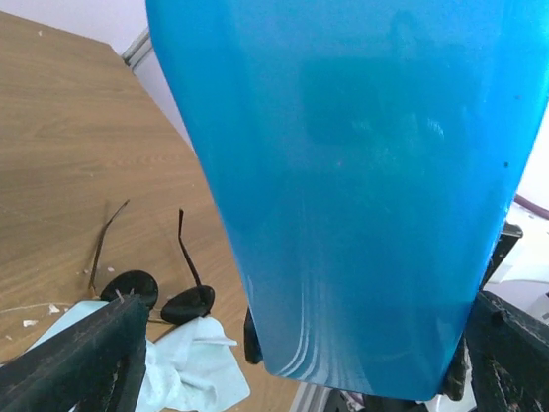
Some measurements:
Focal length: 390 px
Need to align with the cloth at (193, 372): what's my horizontal and vertical correction? Left 11.7 centimetres; down 28.8 centimetres.
If the hand keeps moving straight where it points, how far until the fingertips are level with the cloth? 20.7 centimetres.
